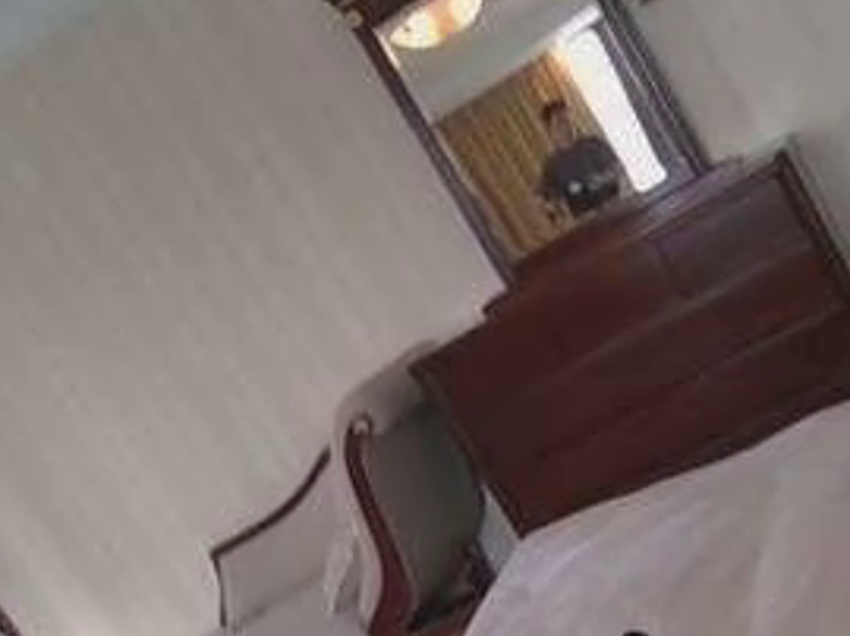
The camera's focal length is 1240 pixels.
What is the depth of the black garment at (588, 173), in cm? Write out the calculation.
Real size ≈ 23.9 cm
Opposite edges: (541, 197), (615, 160)
Size in pixels = √((615 - 541)² + (197 - 160)²) = 83 px
Depth = focal length × real size / size in pixels = 1240 × 23.9 / 83 = 357.1 cm
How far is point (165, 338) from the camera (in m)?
4.033
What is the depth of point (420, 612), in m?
3.419
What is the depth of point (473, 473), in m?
3.692
